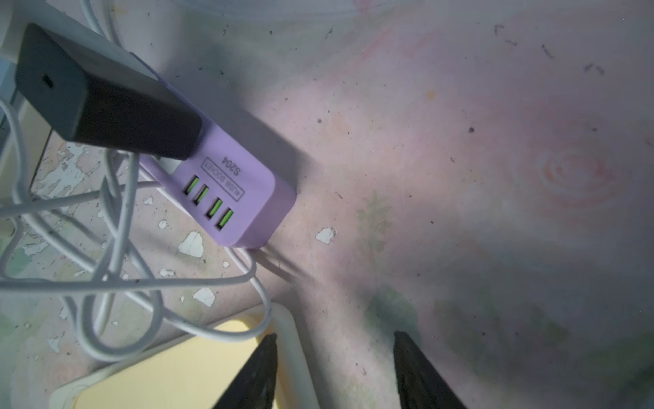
The depth of pixel <513, 46> is 0.14 m.
Pixel <525, 214> is at a depth of 0.13 m.
Relative to the camera, pixel <530, 271> sits at a depth of 0.12 m.
The z-distance from the camera to pixel <531, 20> is 0.14 m.
